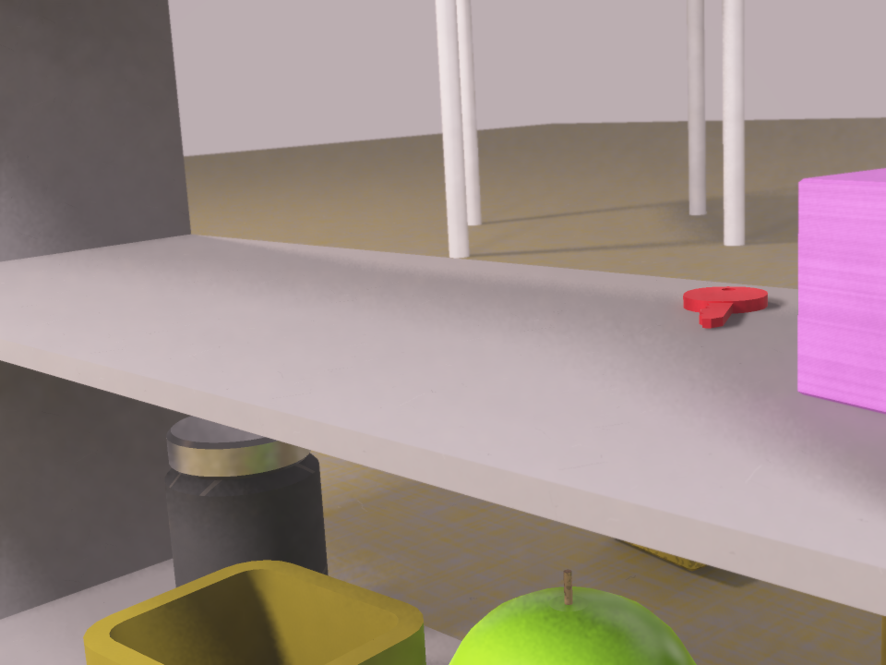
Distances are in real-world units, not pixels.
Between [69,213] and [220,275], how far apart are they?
0.136 meters

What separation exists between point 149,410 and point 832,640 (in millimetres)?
334

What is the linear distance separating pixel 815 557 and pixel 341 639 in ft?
0.869

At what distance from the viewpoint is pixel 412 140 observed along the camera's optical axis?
539.2cm

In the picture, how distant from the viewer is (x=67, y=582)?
567mm

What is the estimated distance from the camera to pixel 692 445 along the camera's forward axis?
0.698 feet

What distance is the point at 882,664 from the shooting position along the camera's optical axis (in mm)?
403

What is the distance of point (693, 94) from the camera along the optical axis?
1953mm

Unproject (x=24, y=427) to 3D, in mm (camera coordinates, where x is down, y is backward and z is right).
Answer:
(43, -543, -192)

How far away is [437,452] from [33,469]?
38.3 cm

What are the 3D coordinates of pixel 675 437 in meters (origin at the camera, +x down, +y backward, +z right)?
(0.019, -0.218, 0.043)

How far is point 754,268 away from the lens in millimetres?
1429

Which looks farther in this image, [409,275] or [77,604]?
[77,604]

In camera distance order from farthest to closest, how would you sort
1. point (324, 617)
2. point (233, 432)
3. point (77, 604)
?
point (77, 604), point (233, 432), point (324, 617)

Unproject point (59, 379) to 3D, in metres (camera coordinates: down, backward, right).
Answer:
(0.022, -0.553, -0.179)

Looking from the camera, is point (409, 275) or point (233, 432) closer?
point (409, 275)

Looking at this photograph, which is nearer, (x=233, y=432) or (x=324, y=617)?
(x=324, y=617)

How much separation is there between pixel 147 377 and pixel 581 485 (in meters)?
0.135

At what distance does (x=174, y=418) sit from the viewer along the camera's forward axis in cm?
59.9

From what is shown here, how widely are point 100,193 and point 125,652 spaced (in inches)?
10.23

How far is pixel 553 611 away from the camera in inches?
13.78

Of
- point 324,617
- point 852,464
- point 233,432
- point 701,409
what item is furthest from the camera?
point 233,432

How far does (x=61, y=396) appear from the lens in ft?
1.819
